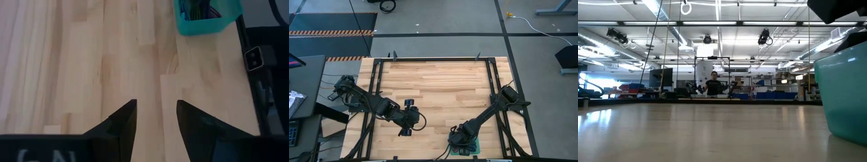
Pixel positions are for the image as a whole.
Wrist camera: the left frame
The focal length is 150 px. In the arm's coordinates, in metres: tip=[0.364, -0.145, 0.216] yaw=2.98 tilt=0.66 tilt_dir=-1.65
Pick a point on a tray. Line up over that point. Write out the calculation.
Tray: at (203, 24)
Going straight down, the gripper lands at: (157, 121)
Gap right in the image ≈ 0.105 m
Gap up in the image ≈ 0.200 m
Image right, in the arm's axes = (cos(yaw), sin(yaw)) = (cos(2.98), sin(2.98)) = (-0.987, 0.161)
Image up, in the arm's axes = (-sin(yaw), cos(yaw)) = (-0.161, -0.987)
Move = gap right × image right + gap up × image up = 0.105 × (-0.987, 0.161) + 0.200 × (-0.161, -0.987) = (-0.136, -0.180) m
New position = tip + move = (0.364, -0.145) + (-0.136, -0.180) = (0.228, -0.325) m
Length of the move = √((-0.136)² + (-0.180)²) = 0.226 m
Lined up already (within 0.02 m)? 0.226 ≥ 0.02, so no
